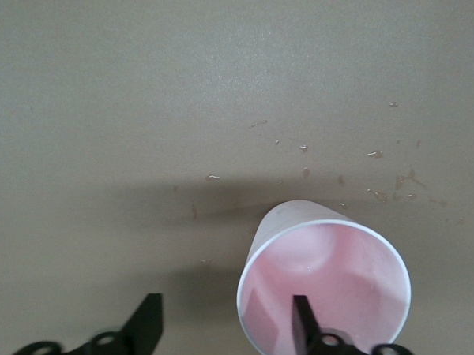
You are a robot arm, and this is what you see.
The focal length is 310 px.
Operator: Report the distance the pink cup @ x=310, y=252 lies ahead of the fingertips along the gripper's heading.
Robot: 5.4 cm
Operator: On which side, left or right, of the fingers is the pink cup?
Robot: right
